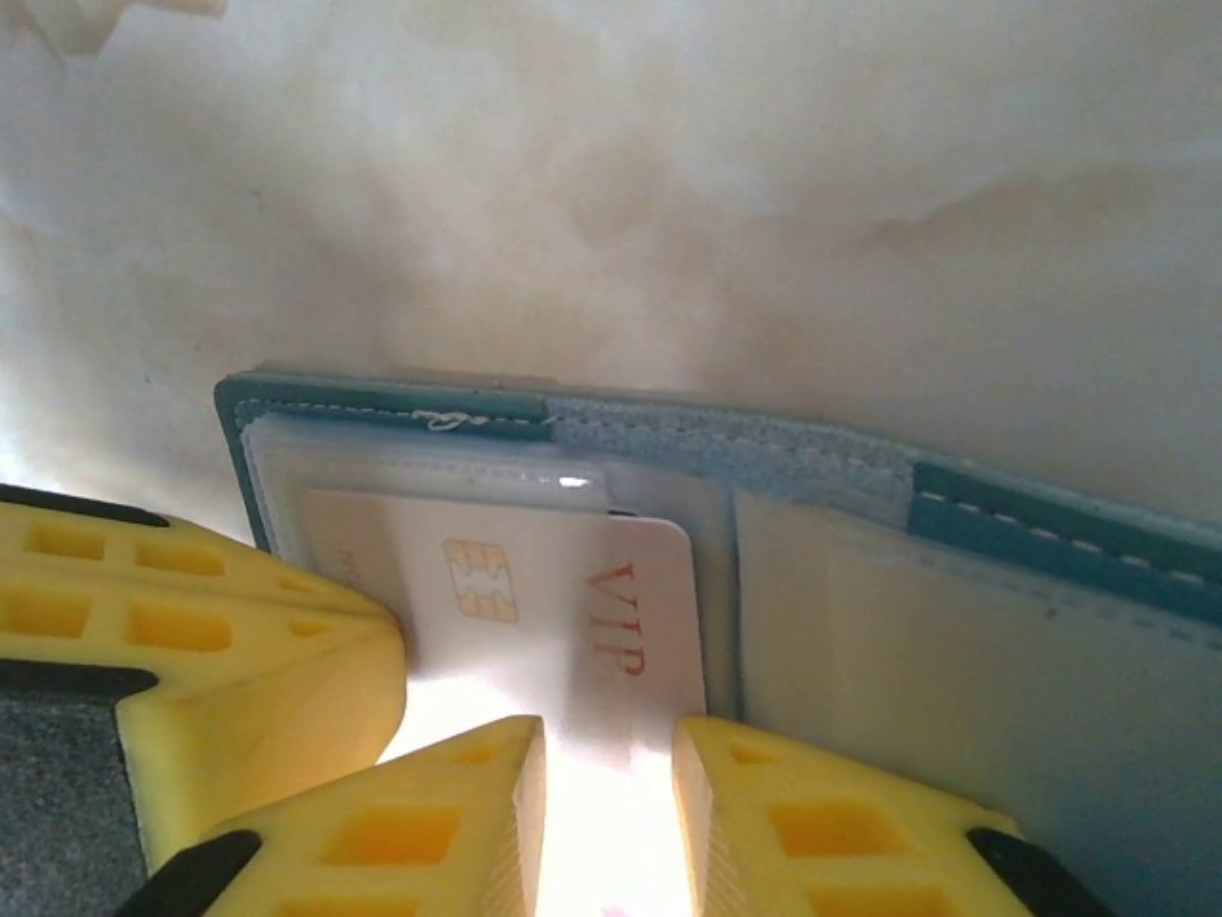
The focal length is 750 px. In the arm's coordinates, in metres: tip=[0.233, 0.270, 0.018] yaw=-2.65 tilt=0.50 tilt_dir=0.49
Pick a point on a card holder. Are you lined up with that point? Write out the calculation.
Card holder: pixel (1032, 522)
Spot straight below the gripper: (624, 739)
Error right in the picture ≈ 0.038 m
Error up in the picture ≈ 0.037 m
Picture right, in the arm's axes = (cos(yaw), sin(yaw)) = (cos(-2.65), sin(-2.65)) = (-0.882, -0.472)
Picture up, in the arm's axes = (-sin(yaw), cos(yaw)) = (0.472, -0.882)
Move = error right × picture right + error up × picture up = 0.038 × (-0.882, -0.472) + 0.037 × (0.472, -0.882) = (-0.016, -0.051) m
Goal = tip + move = (0.233, 0.270) + (-0.016, -0.051) = (0.217, 0.219) m
Length of the move = √((-0.016)² + (-0.051)²) = 0.053 m
Lined up (within 0.02 m)? 0.053 ≥ 0.02, so no
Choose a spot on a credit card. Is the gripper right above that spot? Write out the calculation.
Credit card: pixel (556, 595)
Spot straight below the gripper: (624, 739)
Error right in the picture ≈ -0.009 m
Error up in the picture ≈ 0.019 m
Picture right, in the arm's axes = (cos(yaw), sin(yaw)) = (cos(-2.65), sin(-2.65)) = (-0.882, -0.472)
Picture up, in the arm's axes = (-sin(yaw), cos(yaw)) = (0.472, -0.882)
Move = error right × picture right + error up × picture up = -0.009 × (-0.882, -0.472) + 0.019 × (0.472, -0.882) = (0.017, -0.013) m
Goal = tip + move = (0.233, 0.270) + (0.017, -0.013) = (0.250, 0.257) m
Length of the move = √(0.017² + (-0.013)²) = 0.021 m
Lined up (within 0.02 m)? 0.021 ≥ 0.02, so no
